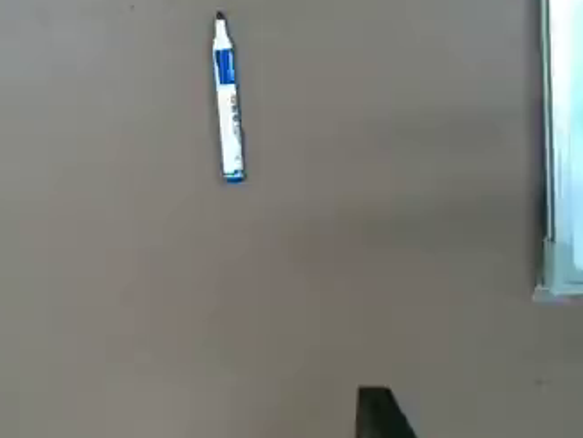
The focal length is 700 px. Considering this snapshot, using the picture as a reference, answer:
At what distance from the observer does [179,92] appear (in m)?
0.555

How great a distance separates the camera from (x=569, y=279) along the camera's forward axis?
1.968 ft

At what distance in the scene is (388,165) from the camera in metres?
0.582

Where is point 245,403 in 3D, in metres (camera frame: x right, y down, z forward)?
(-0.041, 0.160, 0.615)

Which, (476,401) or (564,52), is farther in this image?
(476,401)

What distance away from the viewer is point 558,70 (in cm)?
56.7

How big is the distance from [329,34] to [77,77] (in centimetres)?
20.7

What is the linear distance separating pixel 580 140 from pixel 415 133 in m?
0.128

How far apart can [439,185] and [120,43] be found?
0.933 ft

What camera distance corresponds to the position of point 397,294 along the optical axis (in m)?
0.606

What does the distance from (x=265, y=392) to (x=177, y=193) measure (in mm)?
190

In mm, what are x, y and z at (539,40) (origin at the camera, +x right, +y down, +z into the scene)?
(194, -143, 571)

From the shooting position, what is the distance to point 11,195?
560 mm

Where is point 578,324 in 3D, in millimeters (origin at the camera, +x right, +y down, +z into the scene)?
(237, 87, 624)

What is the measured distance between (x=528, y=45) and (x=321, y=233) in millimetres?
222

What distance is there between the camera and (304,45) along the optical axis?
0.556 m

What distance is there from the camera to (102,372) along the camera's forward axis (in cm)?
59.9

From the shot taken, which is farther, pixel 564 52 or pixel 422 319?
pixel 422 319

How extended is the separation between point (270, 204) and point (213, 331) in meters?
0.121

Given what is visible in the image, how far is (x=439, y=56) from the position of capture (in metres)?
0.567

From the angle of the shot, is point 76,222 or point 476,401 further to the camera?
point 476,401
